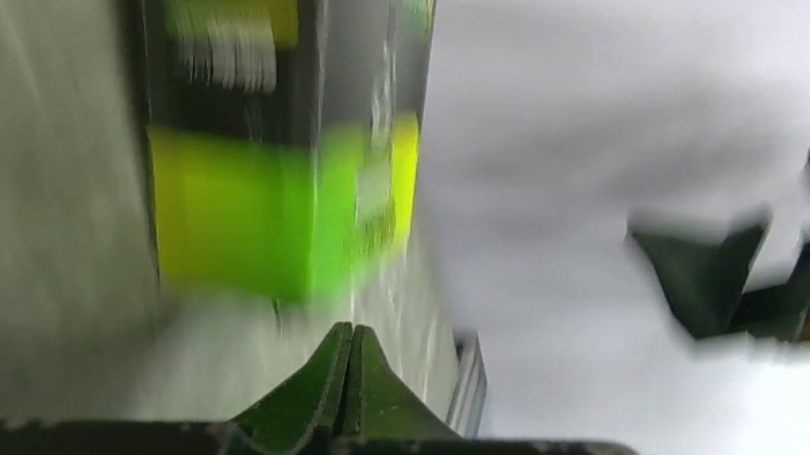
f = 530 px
end effector tip to the black-and-lime box at <289, 50> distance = 76 millimetres
